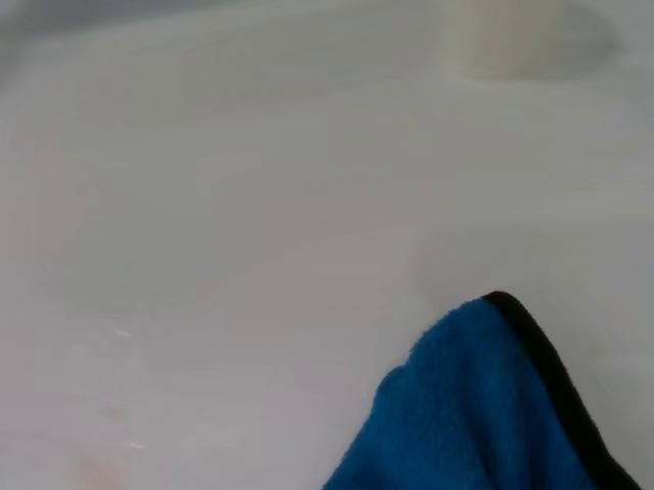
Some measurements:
Q1. What distance separates the spot at pixel column 587, row 60 from the camera in cm?
A1. 31.4

Q2. How far apart, point to point, are the spot at pixel column 587, row 60 and the spot at pixel column 332, row 364 in cm?
A2. 20.7

Q3. how far apart the spot at pixel column 213, row 377 and the spot at pixel column 300, row 157
Measure in cm.
A3. 11.3

Q4. Does the camera see the spot at pixel column 332, row 364 at a greater distance than the spot at pixel column 153, row 189?
A4. No.

Q5. Tell me the distance from the viewpoint to the spot at pixel column 161, row 359. Measure in cm.
A5. 23.2

Q6. Do you think the spot at pixel column 300, row 157 or the spot at pixel column 213, row 377 is closer to the camera?
A6. spot at pixel column 213, row 377

